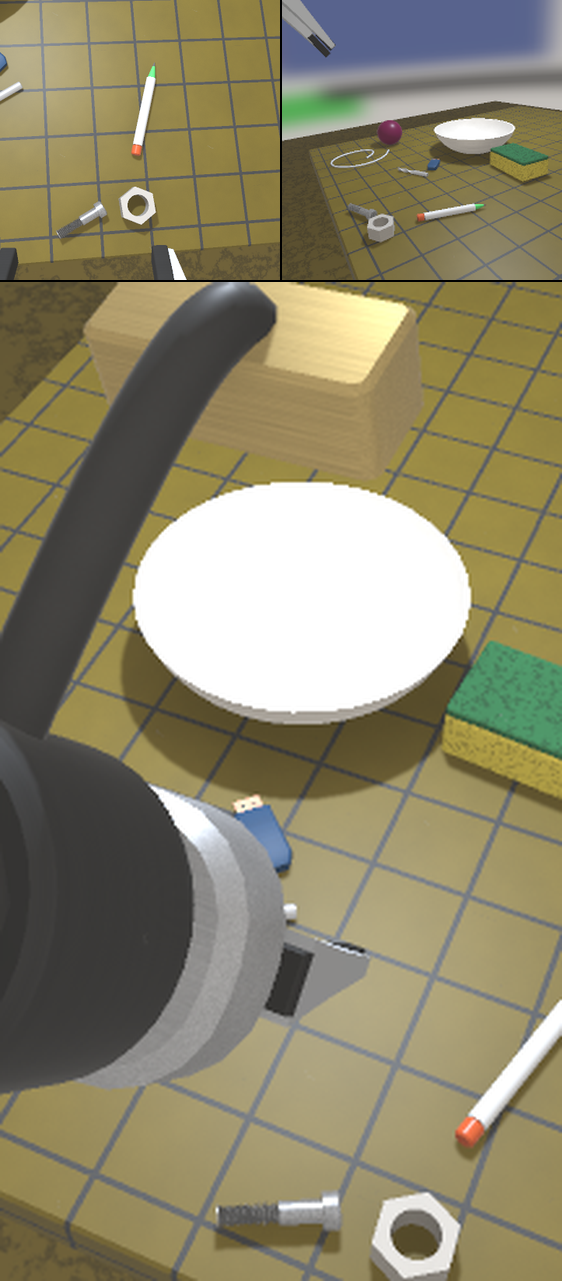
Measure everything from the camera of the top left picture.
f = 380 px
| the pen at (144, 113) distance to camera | 39 cm |
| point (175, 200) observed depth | 39 cm |
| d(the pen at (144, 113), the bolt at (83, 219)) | 12 cm |
